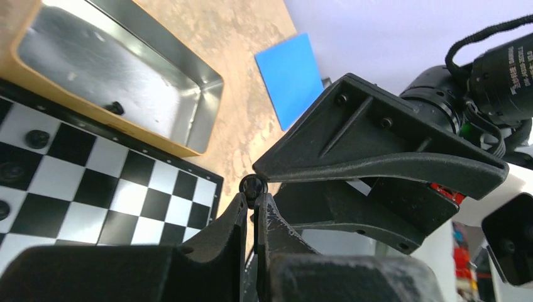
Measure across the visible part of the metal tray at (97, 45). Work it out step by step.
Physical size: about 10.3 cm
Edge pixels: (109, 104), (151, 17)
Size in the image = sqrt((151 - 109)^2 + (104 - 17)^2) = 97 px
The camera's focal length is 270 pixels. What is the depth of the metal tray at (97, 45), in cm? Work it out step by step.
Depth = focal length * physical size / size in the image = 270 * 10.3 / 97 = 28.7 cm
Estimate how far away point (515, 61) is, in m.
0.167
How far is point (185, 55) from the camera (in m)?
0.328
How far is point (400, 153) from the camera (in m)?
0.139
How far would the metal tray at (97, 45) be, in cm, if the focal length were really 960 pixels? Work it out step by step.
Depth = focal length * physical size / size in the image = 960 * 10.3 / 97 = 101.9 cm
